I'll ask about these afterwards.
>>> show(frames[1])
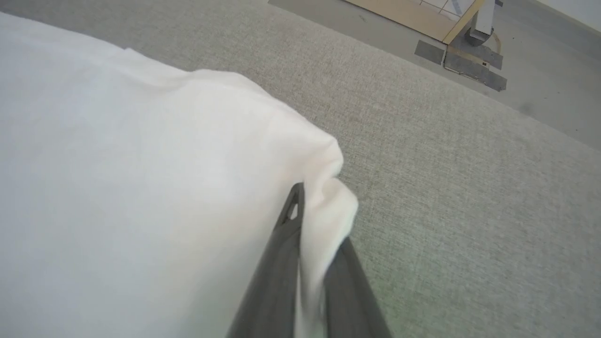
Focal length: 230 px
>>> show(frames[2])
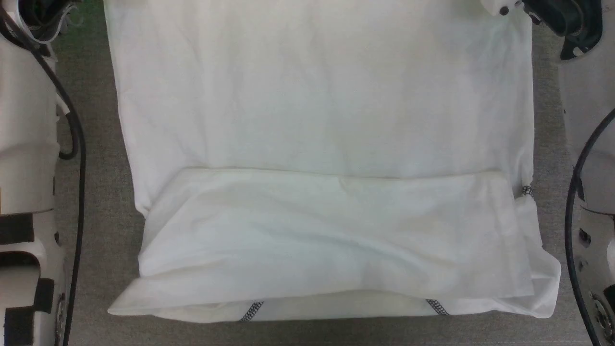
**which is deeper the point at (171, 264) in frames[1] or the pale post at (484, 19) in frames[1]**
pale post at (484, 19) in frames[1]

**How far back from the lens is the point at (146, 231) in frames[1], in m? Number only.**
0.099

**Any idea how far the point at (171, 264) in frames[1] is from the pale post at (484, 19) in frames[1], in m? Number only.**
0.743

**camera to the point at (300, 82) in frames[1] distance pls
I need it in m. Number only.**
0.134

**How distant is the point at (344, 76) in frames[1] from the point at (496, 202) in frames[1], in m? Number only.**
0.109

